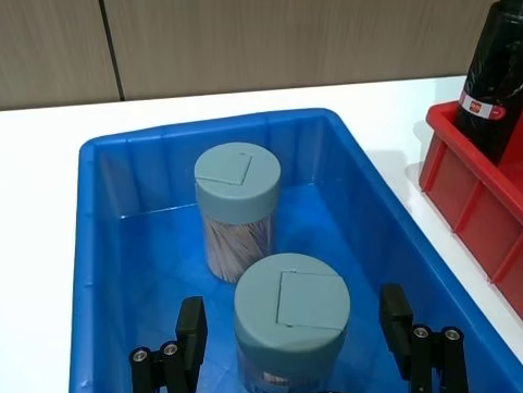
To pick up the pale blue lid seen at <237, 174>, how wide is it across?
Answer:
4.5 cm
